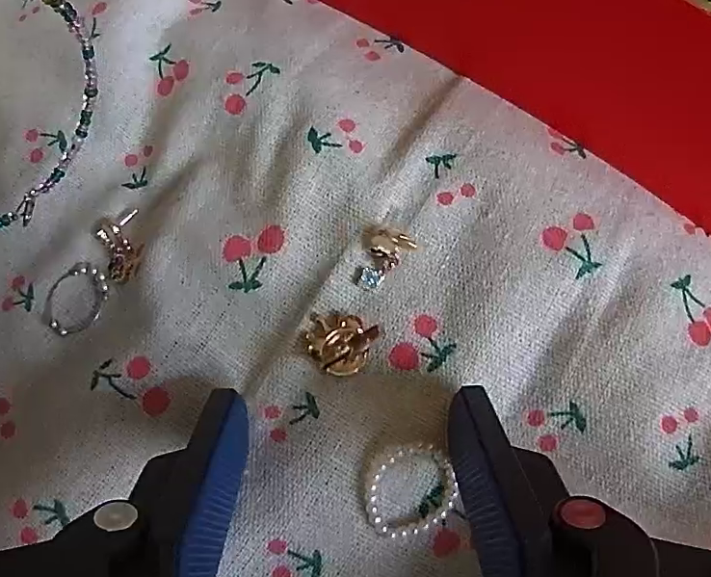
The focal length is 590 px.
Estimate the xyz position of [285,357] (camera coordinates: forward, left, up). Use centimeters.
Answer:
(12.7, 1.5, -1.5)

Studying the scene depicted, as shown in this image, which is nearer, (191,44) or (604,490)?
(604,490)

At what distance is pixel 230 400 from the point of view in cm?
11.0

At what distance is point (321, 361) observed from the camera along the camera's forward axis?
0.126 m

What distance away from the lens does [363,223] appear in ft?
0.443

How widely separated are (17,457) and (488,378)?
10.8 cm

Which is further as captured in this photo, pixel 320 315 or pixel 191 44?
pixel 191 44

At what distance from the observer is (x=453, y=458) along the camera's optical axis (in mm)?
113

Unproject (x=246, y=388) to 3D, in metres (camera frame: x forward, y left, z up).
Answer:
(0.124, 0.023, -0.022)

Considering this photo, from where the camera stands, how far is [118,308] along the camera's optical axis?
0.131m

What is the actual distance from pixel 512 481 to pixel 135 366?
0.272ft

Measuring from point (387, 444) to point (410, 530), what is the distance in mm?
19

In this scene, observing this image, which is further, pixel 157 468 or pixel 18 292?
pixel 18 292

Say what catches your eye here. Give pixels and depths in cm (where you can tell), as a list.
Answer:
- cherry-print sheet (540, 345): 12.6 cm
- pearl ring (409, 485)
- whole beaded bracelet (79, 94)

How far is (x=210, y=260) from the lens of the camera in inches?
5.27

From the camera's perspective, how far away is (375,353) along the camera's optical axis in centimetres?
12.7

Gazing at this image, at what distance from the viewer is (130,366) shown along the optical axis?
0.409 ft
